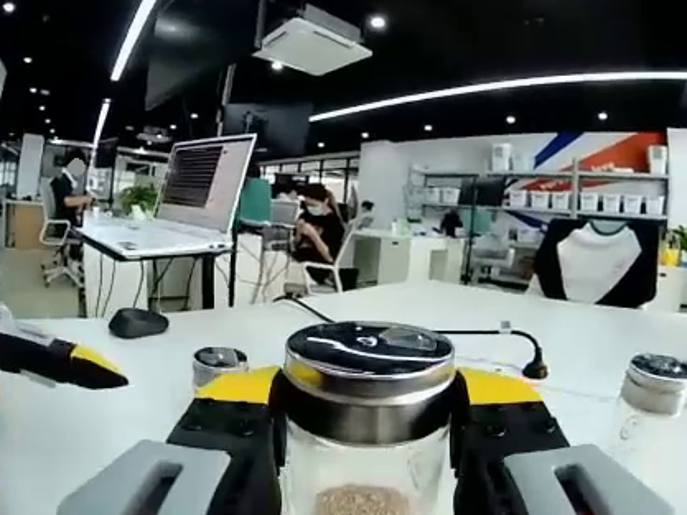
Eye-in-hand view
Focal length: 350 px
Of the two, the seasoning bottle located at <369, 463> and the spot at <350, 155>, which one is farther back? the spot at <350, 155>
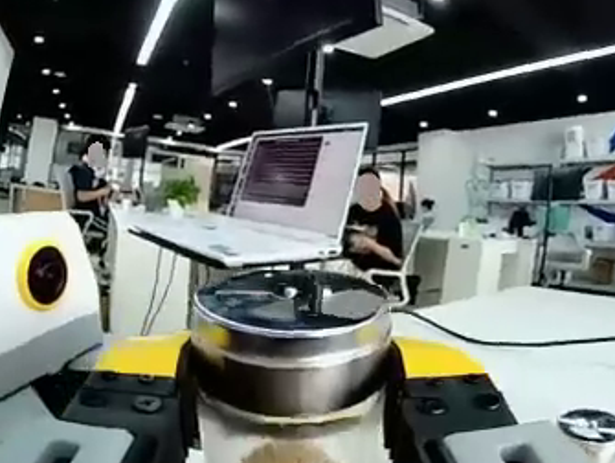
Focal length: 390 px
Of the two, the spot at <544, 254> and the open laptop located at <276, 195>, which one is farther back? the spot at <544, 254>
